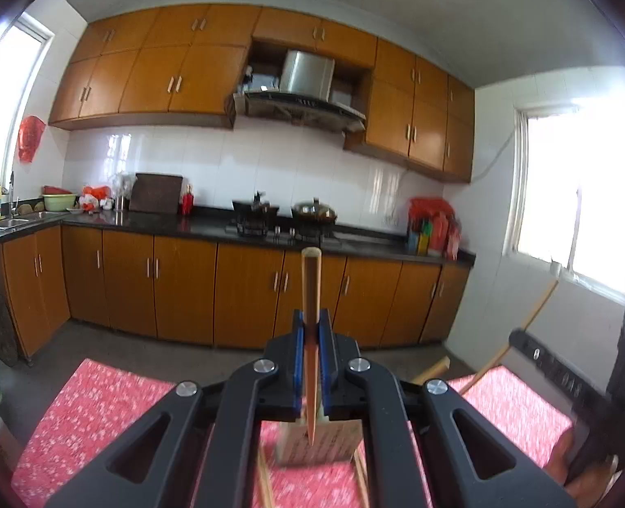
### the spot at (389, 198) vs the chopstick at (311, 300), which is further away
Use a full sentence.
Between the spot at (389, 198) and the chopstick at (311, 300), the one lying at greater depth is the spot at (389, 198).

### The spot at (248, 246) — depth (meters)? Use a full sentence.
The spot at (248, 246) has a depth from the camera of 1.35 meters.

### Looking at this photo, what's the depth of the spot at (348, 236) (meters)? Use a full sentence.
The depth at the spot at (348, 236) is 2.02 meters.

